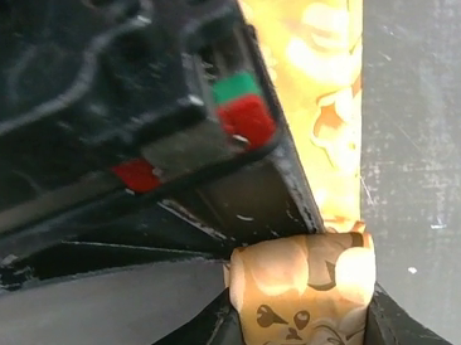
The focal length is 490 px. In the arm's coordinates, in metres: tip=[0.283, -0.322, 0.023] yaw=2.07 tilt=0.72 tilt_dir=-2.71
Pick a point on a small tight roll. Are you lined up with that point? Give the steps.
Small tight roll: pixel (304, 296)
Where the gripper would land, going straight down: (303, 290)
Error right in the picture ≈ -0.001 m
Error up in the picture ≈ 0.009 m
Picture right, in the arm's axes = (cos(yaw), sin(yaw)) = (cos(2.07), sin(2.07)) = (-0.479, 0.878)
Picture up, in the arm's axes = (-sin(yaw), cos(yaw)) = (-0.878, -0.479)
Move = error right × picture right + error up × picture up = -0.001 × (-0.479, 0.878) + 0.009 × (-0.878, -0.479) = (-0.007, -0.005) m
New position = tip + move = (0.283, -0.322) + (-0.007, -0.005) = (0.276, -0.327) m
Length of the move = √((-0.007)² + (-0.005)²) = 0.009 m
Lined up (within 0.02 m)? 0.009 < 0.02, so yes
